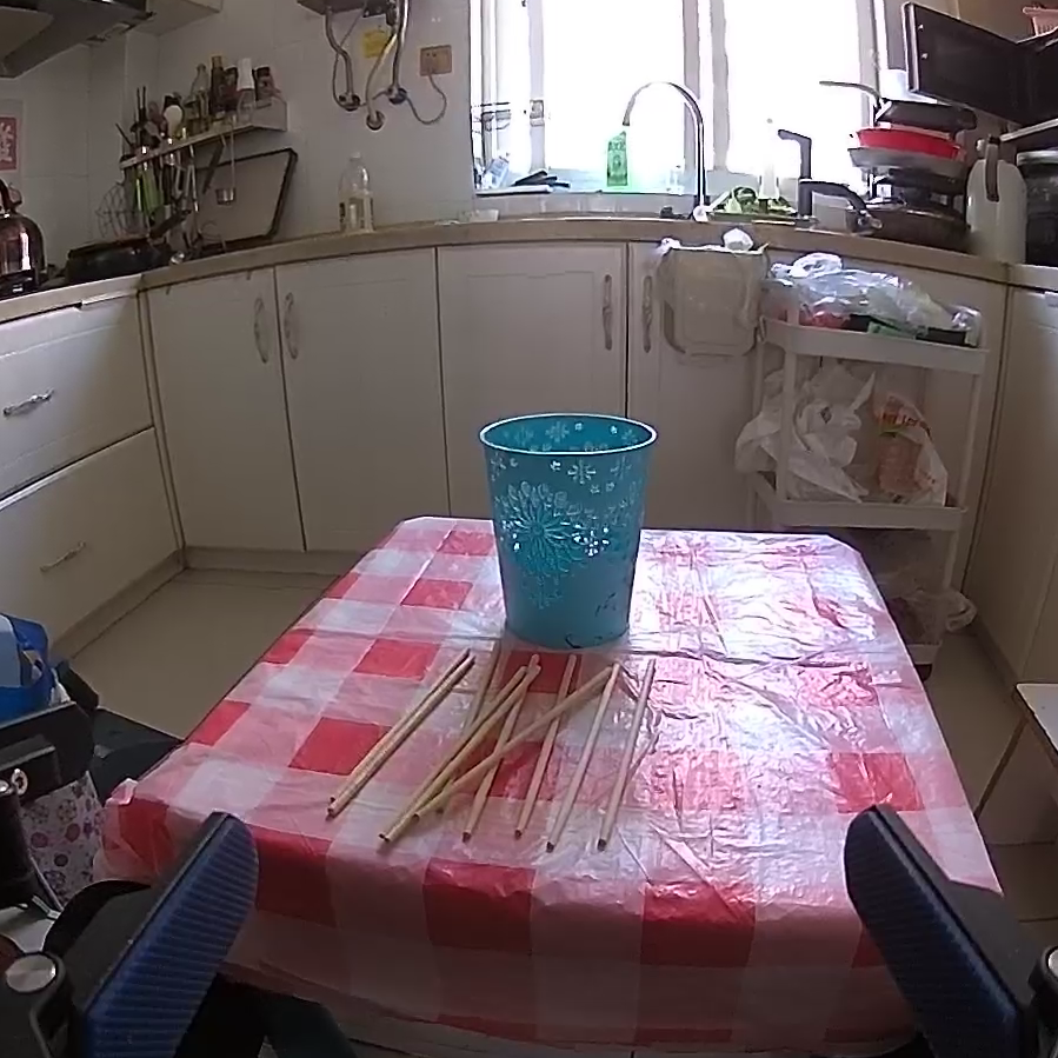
Q: If the aim is to nudge the kettle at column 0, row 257 so it ends up further from the tap, should the gripper contact the kettle on its right or left side from the camera's perspective?
[a] left
[b] right
A: b
Q: Which one, the tap or the kettle, is not the leftmost of the two?
[a] the kettle
[b] the tap
A: b
